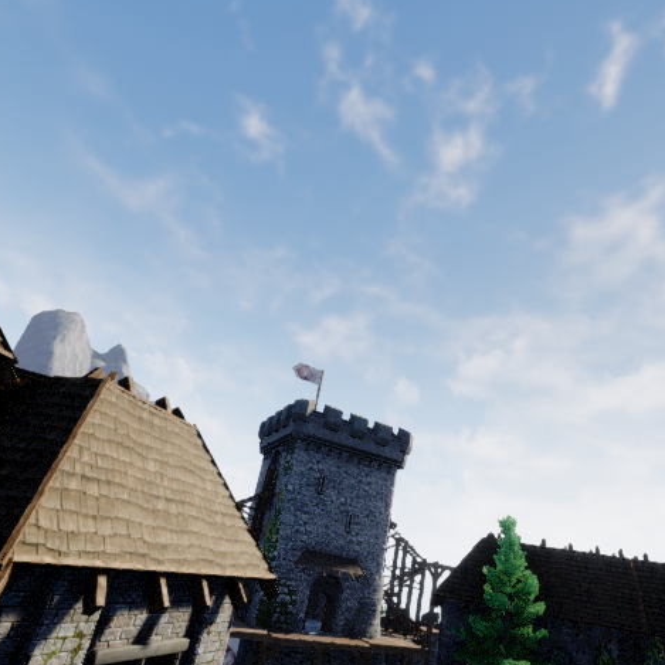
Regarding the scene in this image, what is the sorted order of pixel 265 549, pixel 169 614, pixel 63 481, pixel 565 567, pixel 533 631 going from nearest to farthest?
pixel 63 481 → pixel 169 614 → pixel 533 631 → pixel 565 567 → pixel 265 549

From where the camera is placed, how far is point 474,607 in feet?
68.3

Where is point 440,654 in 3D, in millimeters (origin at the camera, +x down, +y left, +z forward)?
(15954, -5306, 20357)

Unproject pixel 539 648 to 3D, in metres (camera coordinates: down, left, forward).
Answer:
(14.94, -9.72, 19.05)

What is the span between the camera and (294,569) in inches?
1306

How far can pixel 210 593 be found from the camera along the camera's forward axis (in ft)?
30.7

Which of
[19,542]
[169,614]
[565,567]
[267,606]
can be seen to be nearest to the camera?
[19,542]

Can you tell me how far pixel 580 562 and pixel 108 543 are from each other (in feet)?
76.0

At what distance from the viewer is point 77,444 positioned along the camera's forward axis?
7723 millimetres

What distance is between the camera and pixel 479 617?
18774mm

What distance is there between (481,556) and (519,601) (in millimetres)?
3852

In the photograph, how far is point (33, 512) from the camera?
6160mm

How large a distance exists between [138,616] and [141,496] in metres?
2.06

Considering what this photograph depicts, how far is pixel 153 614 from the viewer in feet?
26.8

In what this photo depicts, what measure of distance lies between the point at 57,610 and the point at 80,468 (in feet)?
6.65

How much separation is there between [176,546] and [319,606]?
125ft

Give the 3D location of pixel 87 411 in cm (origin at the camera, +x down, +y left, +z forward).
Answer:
(149, 430, 834)

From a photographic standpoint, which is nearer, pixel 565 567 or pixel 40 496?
pixel 40 496

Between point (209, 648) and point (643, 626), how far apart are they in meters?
19.7

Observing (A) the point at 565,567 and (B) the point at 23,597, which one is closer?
(B) the point at 23,597

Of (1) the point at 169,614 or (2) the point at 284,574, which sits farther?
(2) the point at 284,574

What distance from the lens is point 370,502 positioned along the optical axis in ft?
123

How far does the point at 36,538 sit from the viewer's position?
19.8 ft
